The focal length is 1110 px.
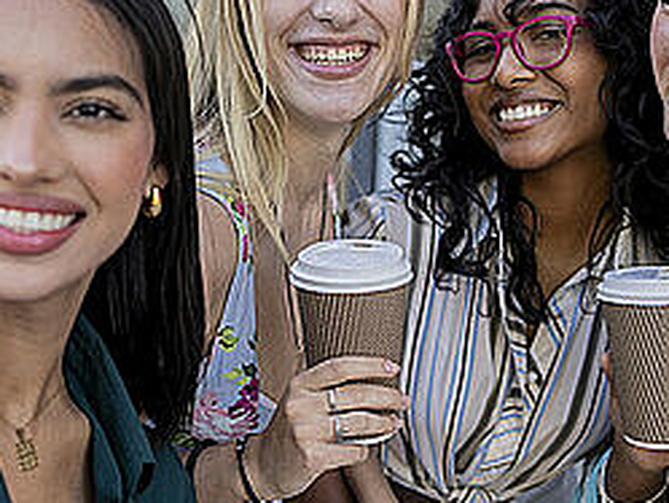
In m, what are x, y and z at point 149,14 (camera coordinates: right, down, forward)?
(-0.23, -0.29, 1.36)

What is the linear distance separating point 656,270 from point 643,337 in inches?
5.0

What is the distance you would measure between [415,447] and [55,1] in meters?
1.22

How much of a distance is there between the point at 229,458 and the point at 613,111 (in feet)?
3.07

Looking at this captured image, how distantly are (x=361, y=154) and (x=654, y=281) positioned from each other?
10.2ft

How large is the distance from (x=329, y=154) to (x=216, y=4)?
408 millimetres

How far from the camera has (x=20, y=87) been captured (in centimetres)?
125

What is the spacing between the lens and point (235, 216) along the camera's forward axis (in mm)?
2010

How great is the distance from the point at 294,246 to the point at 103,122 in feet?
3.37

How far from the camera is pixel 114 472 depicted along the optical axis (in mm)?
1423

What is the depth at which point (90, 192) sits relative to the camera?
1.29 m

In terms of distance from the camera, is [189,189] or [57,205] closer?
[57,205]

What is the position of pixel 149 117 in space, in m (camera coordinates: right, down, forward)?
(-0.23, -0.17, 1.36)

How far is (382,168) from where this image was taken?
4.71 m

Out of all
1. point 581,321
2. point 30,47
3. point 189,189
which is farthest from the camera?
point 581,321

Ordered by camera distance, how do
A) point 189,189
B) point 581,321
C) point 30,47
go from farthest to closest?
point 581,321, point 189,189, point 30,47

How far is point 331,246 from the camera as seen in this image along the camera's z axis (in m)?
1.75

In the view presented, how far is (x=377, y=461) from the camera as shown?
6.94 ft

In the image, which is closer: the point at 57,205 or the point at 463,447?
the point at 57,205

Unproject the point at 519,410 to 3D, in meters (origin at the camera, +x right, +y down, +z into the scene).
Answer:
(0.35, 0.29, 2.14)

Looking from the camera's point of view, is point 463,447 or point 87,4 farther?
point 463,447

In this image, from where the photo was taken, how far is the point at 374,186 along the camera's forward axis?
477cm

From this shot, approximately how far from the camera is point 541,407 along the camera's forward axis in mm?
2146
